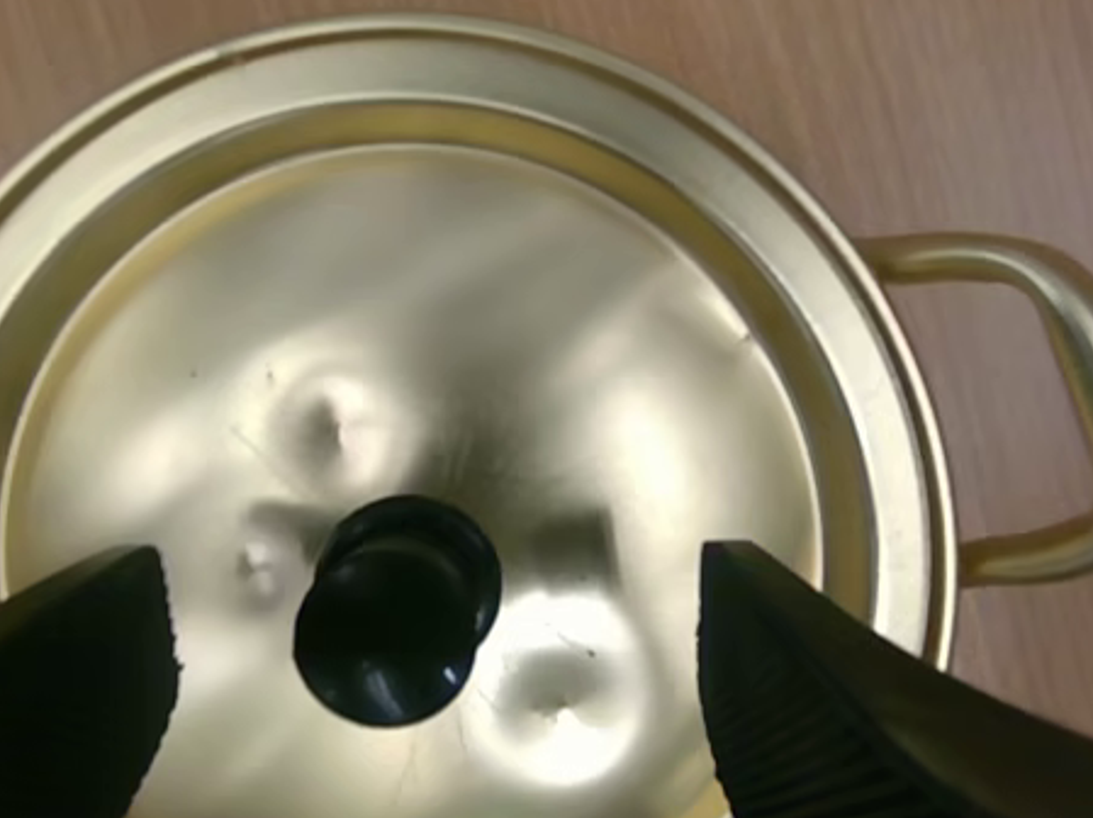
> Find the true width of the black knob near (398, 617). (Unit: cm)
2.4 centimetres
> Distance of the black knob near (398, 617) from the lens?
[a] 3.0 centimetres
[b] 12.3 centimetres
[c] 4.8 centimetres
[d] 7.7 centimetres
[b] 12.3 centimetres
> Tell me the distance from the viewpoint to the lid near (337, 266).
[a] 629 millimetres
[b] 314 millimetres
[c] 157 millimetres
[c] 157 millimetres
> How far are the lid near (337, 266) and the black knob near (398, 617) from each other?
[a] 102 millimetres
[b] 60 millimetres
[b] 60 millimetres
